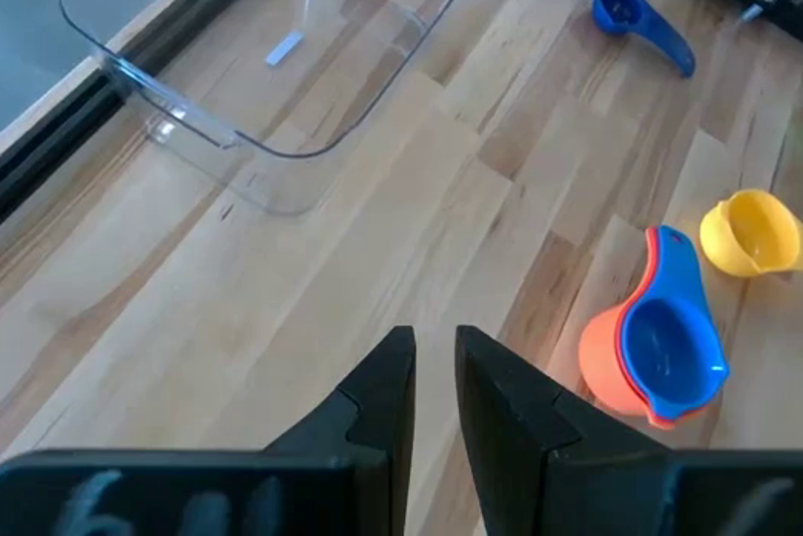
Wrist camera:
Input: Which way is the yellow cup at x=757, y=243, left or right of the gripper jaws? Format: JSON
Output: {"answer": "right"}
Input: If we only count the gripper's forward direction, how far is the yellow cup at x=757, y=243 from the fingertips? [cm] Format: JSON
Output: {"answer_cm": 31.1}
